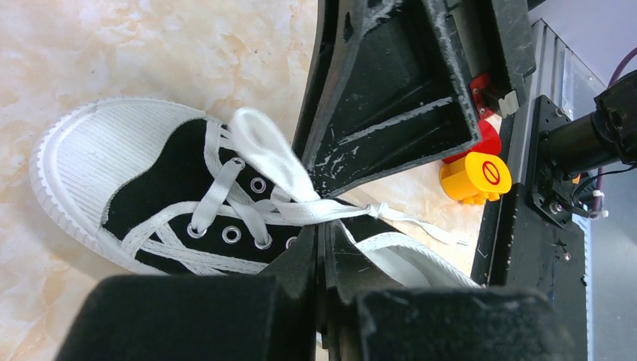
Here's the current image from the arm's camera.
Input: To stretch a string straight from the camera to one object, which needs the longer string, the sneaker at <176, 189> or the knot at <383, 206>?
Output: the knot
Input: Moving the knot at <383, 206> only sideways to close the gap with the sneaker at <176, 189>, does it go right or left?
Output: left
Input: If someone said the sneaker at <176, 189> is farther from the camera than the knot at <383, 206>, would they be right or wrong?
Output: wrong
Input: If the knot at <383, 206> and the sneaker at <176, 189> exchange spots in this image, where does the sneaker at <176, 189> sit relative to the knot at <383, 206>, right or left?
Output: right
